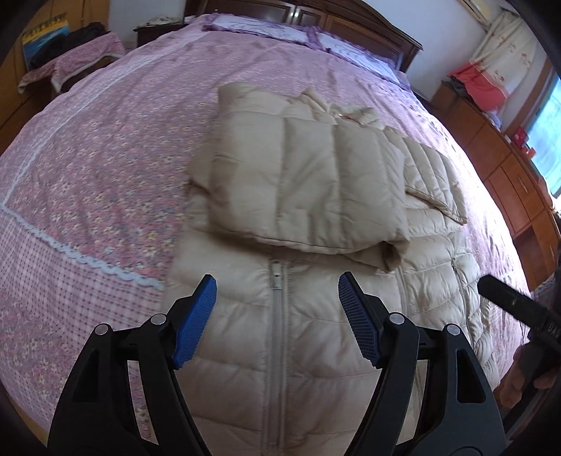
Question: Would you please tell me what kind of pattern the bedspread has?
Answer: It has a dense pattern of small, dark marks on a pale pinkish-lilac background.

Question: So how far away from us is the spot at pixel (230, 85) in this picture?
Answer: about 0.233 meters

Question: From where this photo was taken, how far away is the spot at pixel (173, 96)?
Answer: about 0.308 meters

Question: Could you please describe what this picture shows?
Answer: Beige clothing, some of it folded or bunched on top of a larger piece laid flat, rests on a bed with a patterned cover in a bedroom, with black gripper fingers visible in the foreground.

